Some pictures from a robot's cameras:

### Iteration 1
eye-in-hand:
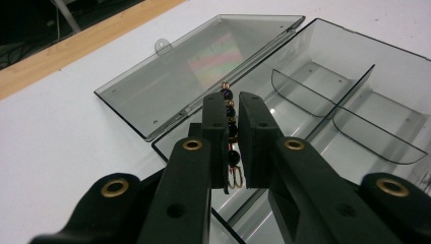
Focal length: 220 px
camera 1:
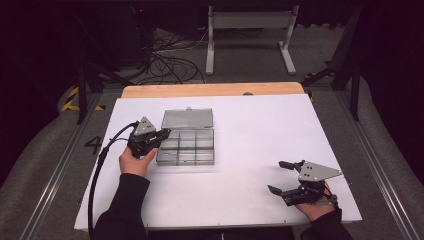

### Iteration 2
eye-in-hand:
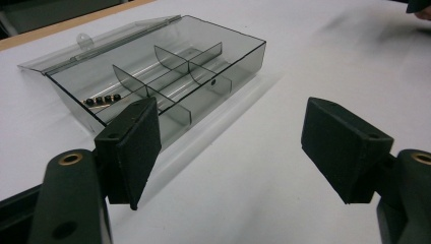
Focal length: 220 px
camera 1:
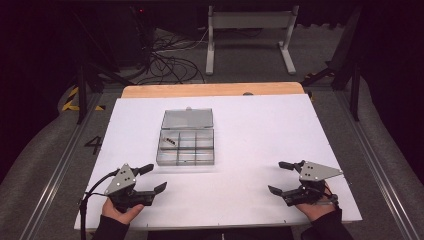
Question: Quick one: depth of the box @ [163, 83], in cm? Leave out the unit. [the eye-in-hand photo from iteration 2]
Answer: 24

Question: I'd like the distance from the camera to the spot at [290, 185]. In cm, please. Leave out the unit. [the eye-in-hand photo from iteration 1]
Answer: 7

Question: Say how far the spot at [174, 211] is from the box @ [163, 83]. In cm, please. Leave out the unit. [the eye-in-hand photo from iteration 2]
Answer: 14

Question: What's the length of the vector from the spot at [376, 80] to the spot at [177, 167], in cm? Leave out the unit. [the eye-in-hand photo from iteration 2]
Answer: 26

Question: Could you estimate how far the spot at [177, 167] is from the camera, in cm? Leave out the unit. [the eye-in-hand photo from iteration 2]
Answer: 18

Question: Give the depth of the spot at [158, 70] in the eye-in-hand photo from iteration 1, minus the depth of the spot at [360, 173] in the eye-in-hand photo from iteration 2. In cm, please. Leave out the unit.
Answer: 16

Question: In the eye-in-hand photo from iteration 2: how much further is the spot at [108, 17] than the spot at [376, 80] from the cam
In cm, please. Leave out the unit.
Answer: 14

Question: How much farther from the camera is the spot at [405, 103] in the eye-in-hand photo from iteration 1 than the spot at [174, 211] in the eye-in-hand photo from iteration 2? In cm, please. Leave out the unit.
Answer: 3

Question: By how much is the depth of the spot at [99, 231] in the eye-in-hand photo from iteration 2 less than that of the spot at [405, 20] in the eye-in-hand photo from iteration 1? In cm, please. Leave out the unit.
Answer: 21

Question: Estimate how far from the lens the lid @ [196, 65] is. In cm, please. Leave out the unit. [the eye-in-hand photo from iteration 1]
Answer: 24

